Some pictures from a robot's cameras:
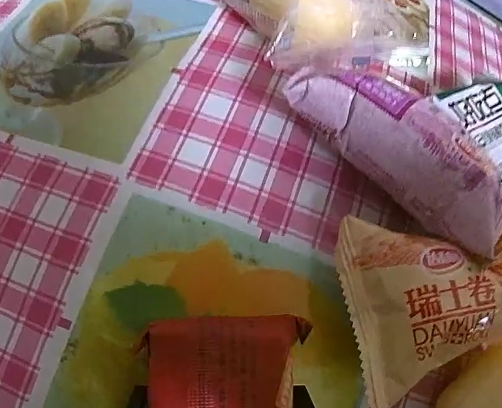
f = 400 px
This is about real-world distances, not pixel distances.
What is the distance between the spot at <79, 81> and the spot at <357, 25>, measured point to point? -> About 13.4cm
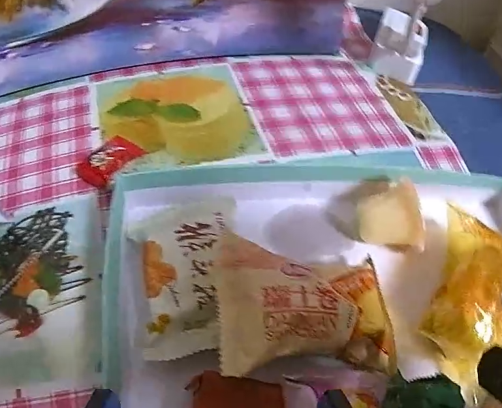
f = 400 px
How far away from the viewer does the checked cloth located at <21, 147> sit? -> About 27.2cm
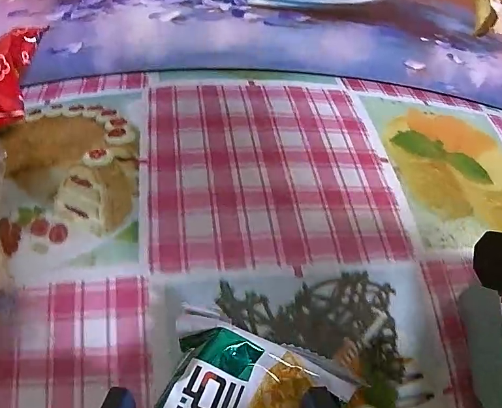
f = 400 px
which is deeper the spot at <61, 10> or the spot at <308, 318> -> The spot at <61, 10>
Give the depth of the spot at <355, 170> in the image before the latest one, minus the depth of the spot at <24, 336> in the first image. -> 12.7cm
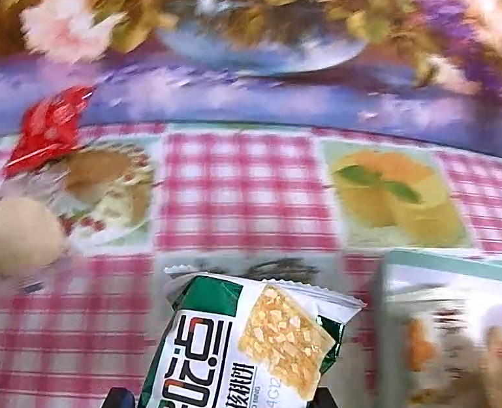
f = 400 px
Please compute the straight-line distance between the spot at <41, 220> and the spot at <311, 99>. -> About 24.0cm
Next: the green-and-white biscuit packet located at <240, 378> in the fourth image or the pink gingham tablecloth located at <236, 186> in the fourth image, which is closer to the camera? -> The green-and-white biscuit packet
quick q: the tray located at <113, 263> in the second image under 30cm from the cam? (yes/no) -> Yes
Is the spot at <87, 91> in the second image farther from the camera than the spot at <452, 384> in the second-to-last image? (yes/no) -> Yes
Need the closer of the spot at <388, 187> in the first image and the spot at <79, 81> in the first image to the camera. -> The spot at <388, 187> in the first image
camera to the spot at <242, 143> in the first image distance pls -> About 17.4cm
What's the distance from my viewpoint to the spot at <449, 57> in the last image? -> About 32.1cm
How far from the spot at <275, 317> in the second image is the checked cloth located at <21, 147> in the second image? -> About 23.7cm
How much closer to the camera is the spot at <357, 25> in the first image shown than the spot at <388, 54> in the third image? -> 7.4cm
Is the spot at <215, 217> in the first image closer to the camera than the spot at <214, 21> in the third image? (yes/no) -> Yes
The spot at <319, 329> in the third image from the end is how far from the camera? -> About 16.5cm
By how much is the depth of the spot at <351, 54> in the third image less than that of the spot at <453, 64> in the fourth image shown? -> 7.6cm
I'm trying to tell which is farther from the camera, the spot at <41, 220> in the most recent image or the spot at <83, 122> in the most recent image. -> The spot at <83, 122> in the most recent image
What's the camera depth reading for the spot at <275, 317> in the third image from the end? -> About 16.0cm
